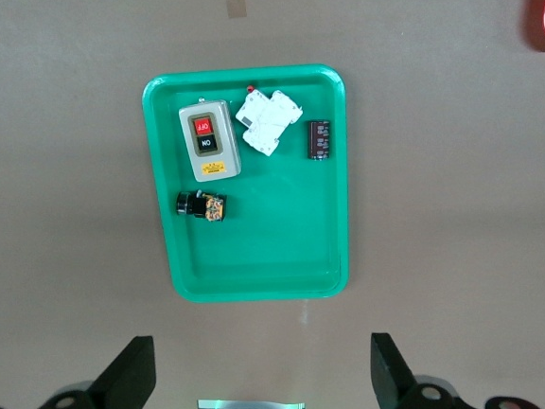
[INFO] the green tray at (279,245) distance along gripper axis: 39 cm.
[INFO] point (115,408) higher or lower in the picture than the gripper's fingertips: Lower.
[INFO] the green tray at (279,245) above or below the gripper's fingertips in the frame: Above.
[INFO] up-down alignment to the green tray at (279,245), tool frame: Down by 4 cm.
